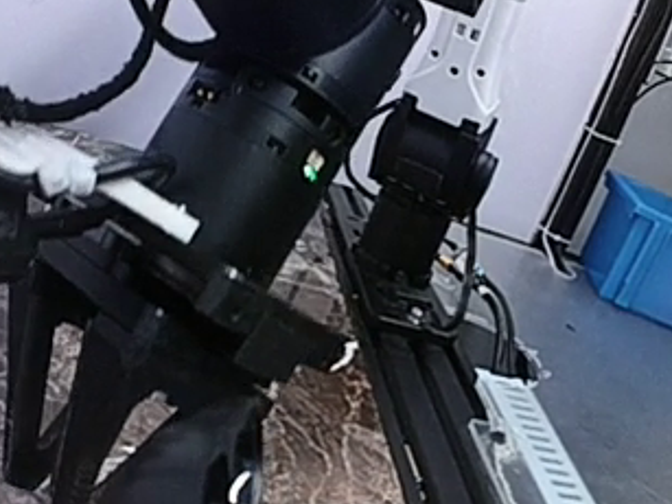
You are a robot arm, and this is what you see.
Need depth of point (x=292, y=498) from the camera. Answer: Somewhere near 13in.
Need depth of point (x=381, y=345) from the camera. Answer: Somewhere near 20in.
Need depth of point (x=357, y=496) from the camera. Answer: Somewhere near 14in.
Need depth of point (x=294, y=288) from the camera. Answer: Somewhere near 21in.
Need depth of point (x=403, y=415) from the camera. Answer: Somewhere near 17in.
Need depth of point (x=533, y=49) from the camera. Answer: Somewhere near 30in.
